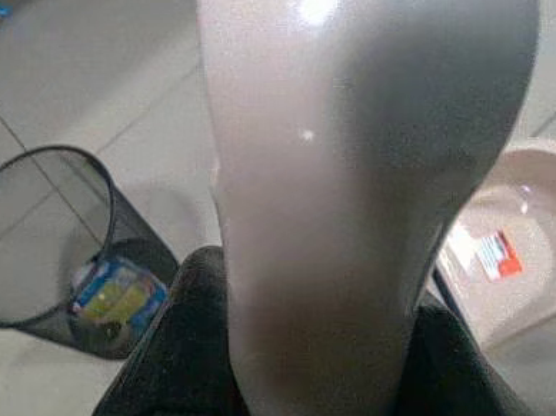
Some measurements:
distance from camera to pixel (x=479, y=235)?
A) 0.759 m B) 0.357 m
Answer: A
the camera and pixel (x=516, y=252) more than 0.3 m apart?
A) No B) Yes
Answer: B
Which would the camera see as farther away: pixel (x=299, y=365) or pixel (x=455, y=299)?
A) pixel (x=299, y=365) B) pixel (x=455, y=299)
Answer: B
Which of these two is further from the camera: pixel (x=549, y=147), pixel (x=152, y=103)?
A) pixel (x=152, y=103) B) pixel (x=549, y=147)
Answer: A
